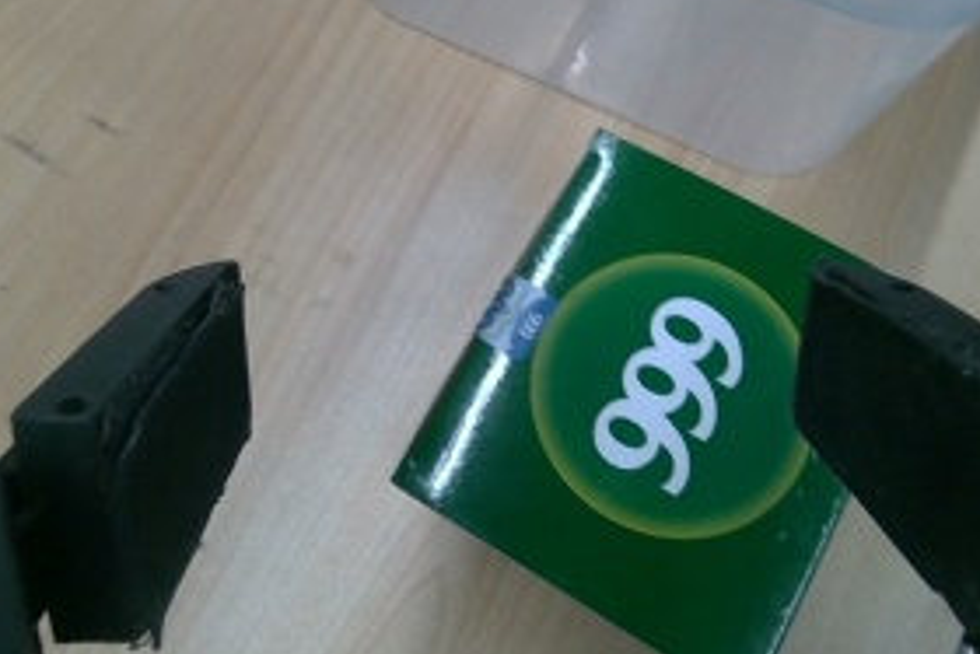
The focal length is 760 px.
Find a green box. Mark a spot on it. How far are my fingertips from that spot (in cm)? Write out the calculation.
Where the fingertips would meet: pixel (509, 313), depth ≈ 11.4 cm
Green box: pixel (610, 452), depth ≈ 14.4 cm
Forward = object depth - fingertip depth = 14.4 - 11.4 = 3.0 cm
Right of the fingertips ≈ 2.2 cm
Down from the fingertips ≈ 2.9 cm
Straight-line distance = √(forward² + right² + down²) = √(3.0² + 2.2² + 2.9²) = 4.7 cm
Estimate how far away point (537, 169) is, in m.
0.246
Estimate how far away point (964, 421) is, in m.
0.071
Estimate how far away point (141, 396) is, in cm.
7.2
